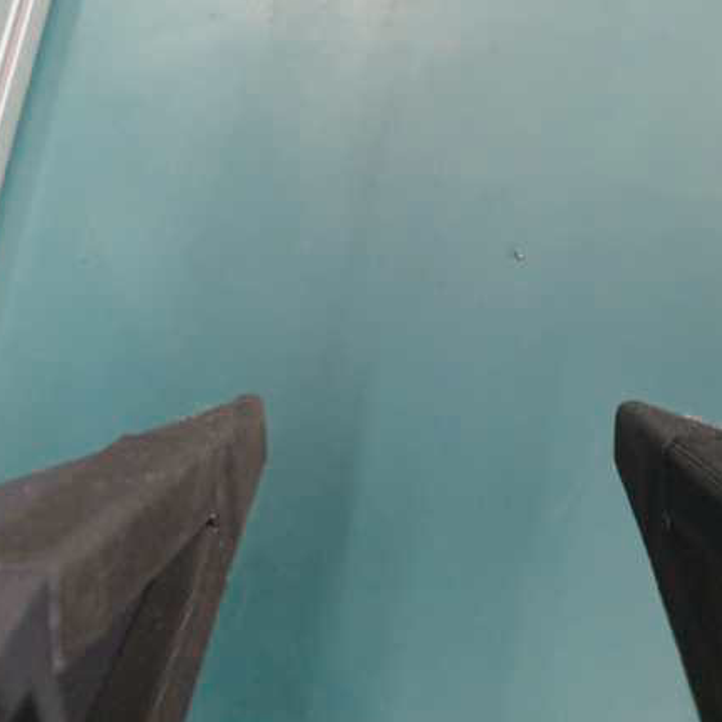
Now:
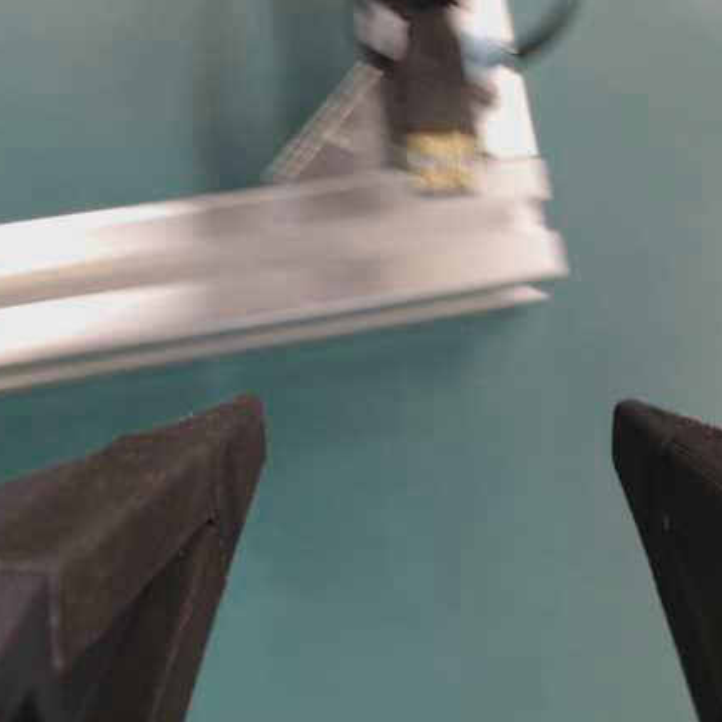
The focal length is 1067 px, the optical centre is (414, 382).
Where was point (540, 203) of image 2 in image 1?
out of view
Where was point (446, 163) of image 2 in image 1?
out of view
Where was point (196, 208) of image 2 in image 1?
out of view
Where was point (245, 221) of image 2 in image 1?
out of view
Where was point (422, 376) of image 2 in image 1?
out of view
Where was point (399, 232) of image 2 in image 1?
out of view
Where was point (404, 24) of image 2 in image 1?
out of view
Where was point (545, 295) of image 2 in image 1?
out of view
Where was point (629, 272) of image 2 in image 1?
out of view
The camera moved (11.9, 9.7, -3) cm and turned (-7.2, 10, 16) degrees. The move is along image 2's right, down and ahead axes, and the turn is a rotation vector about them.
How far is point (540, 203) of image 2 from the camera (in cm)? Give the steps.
Same point in image 1: out of view, so can't triangulate
Estimated depth ≈ 27.7 cm
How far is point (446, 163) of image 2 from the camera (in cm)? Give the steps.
Same point in image 1: out of view, so can't triangulate
Estimated depth ≈ 21.2 cm
